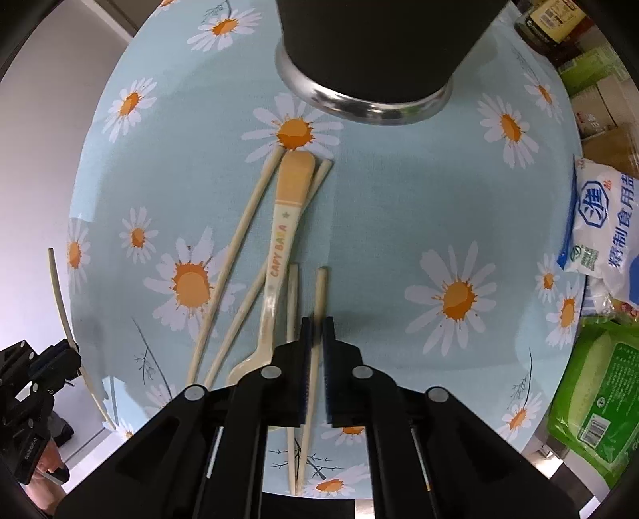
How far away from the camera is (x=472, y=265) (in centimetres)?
12.4

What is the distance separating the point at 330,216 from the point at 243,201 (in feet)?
0.156

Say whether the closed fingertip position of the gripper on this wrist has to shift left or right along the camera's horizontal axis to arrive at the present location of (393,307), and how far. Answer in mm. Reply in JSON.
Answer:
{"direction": "right", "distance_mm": 40}

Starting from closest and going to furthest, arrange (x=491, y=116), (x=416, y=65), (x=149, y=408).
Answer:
(x=416, y=65), (x=491, y=116), (x=149, y=408)

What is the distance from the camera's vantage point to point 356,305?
0.127 m

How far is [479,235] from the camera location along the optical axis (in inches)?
4.81

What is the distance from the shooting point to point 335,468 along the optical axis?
137 millimetres

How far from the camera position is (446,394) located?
0.212 feet

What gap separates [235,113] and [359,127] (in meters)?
0.074

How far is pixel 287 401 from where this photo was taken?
0.070 m

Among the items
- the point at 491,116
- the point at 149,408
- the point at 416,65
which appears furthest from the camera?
the point at 149,408

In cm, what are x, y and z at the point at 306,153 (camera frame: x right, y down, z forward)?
(-0.5, -5.8, 11.8)

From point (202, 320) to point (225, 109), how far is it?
5.04 inches

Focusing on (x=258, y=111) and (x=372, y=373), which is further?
(x=258, y=111)

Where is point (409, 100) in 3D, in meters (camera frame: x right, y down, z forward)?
(0.051, -0.092, 0.107)

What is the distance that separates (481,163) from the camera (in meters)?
0.118

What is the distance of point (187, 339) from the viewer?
13.2 centimetres

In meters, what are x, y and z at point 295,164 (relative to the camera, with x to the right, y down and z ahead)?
(-0.011, -0.051, 0.116)

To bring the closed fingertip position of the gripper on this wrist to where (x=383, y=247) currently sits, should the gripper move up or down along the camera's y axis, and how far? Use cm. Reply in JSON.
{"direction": "up", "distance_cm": 4.6}

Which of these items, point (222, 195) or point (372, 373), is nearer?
point (372, 373)

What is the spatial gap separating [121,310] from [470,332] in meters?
0.235

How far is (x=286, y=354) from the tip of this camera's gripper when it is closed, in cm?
3.9

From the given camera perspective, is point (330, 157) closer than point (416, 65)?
No

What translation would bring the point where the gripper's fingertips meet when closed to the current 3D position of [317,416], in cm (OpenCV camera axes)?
(-0.1, 5.9, 0.4)

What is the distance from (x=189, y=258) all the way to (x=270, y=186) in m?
0.061

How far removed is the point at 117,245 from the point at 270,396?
0.484 feet

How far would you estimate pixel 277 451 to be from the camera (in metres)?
0.137
